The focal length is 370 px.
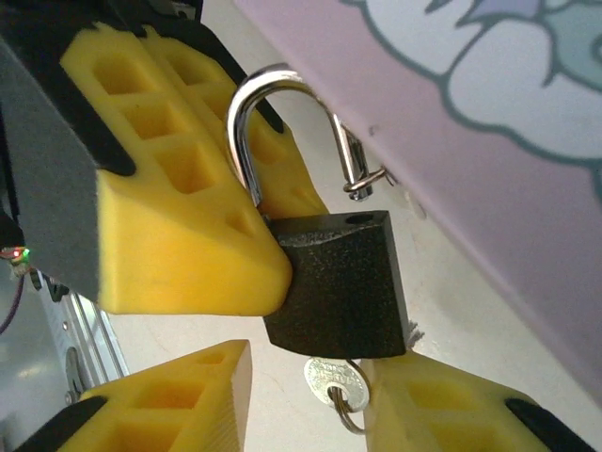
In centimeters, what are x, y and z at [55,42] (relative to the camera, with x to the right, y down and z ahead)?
(-4.2, -3.1, 6.3)

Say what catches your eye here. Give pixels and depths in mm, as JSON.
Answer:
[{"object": "steel shackle", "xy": [237, 123], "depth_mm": 74}, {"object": "small silvery key", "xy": [331, 379], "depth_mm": 87}, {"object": "small black block padlock", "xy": [339, 287], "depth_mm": 70}]

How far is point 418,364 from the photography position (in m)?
0.08

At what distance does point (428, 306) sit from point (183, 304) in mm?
101

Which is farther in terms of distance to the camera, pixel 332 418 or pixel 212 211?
pixel 332 418

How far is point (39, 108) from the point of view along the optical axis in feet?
0.19

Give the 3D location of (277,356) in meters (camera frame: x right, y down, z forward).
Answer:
(-0.011, 0.070, 0.194)

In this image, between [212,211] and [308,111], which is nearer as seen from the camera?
[212,211]

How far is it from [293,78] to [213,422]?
0.06 meters

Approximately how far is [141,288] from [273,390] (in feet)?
0.49

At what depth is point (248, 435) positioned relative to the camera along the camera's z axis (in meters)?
0.21

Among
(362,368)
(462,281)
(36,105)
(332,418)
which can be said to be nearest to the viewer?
(36,105)

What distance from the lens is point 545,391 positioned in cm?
11.7

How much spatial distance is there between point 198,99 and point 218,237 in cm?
3.5

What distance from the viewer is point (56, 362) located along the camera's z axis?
1.366ft

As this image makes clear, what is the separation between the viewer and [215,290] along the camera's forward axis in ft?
0.23

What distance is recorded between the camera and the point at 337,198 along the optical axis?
0.551 ft

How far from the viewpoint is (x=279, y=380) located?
0.634ft
